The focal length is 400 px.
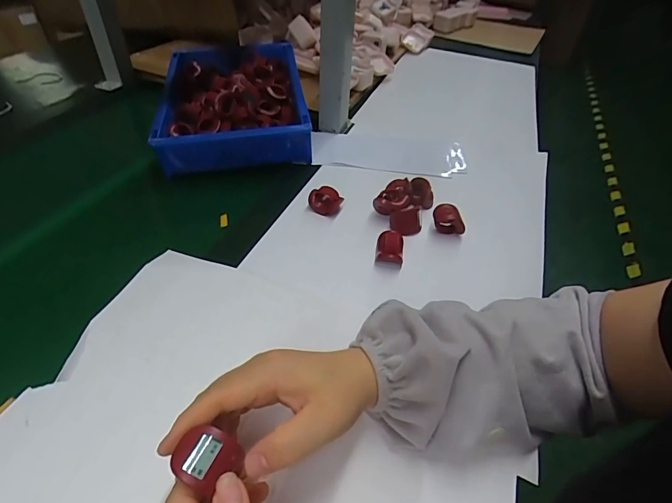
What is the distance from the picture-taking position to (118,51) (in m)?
0.751

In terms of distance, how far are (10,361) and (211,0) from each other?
1.239 metres

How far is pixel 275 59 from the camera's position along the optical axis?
72.4cm

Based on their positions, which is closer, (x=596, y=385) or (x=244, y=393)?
(x=244, y=393)

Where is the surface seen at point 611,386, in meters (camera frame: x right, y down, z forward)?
(0.196, 0.096, 0.283)

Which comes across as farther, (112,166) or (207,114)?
(112,166)

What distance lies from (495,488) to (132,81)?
89.3 cm

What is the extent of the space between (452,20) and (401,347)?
41.18 inches

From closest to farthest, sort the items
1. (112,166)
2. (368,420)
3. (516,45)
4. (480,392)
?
(480,392) → (368,420) → (112,166) → (516,45)

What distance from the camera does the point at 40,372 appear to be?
4.244 ft

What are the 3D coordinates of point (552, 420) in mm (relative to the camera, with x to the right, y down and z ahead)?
(161, 127, 297)

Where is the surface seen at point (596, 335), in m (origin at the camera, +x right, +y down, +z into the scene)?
(0.192, 0.062, 0.292)

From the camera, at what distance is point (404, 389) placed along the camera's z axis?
0.270 meters

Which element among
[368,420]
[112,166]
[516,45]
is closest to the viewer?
[368,420]

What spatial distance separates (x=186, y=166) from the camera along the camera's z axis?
0.555 meters

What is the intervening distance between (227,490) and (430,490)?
0.154 m

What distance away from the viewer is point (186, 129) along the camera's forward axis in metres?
0.564

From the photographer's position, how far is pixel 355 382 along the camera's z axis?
260 mm

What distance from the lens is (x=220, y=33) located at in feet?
3.007

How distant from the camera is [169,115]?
0.577 metres

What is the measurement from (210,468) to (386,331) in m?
0.143

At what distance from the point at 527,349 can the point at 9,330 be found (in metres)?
1.527

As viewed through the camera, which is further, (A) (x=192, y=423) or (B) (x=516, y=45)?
(B) (x=516, y=45)
